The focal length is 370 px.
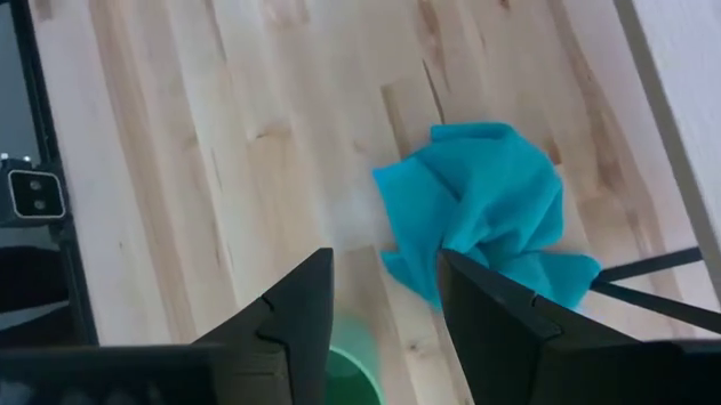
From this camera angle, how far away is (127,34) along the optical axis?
363 millimetres

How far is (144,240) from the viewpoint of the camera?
1.148 feet

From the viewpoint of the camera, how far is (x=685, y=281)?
0.302 m

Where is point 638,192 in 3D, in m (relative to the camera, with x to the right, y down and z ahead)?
(0.232, -0.009, 0.309)

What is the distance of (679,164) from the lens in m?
0.176

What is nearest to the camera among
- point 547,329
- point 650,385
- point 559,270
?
point 650,385

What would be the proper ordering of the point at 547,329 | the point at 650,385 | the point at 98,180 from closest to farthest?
the point at 650,385
the point at 547,329
the point at 98,180

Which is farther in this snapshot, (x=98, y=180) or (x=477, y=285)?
(x=98, y=180)

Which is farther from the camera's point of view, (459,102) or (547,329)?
(459,102)

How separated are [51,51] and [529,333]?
49.1cm

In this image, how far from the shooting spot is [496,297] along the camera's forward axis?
0.077 m

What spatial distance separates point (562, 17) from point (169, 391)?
391 millimetres

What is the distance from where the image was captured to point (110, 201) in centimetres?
35.6

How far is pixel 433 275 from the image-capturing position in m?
0.293

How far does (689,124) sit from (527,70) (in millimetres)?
172

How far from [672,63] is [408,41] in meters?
0.208

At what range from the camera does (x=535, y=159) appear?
0.285 meters

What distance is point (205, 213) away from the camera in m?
0.345

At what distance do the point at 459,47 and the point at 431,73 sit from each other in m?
0.034

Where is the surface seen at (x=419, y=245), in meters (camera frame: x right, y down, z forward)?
(0.049, 0.035, 0.305)

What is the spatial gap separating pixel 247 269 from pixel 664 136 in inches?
12.27

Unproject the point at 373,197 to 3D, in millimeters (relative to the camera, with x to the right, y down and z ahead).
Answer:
(11, -4, 331)
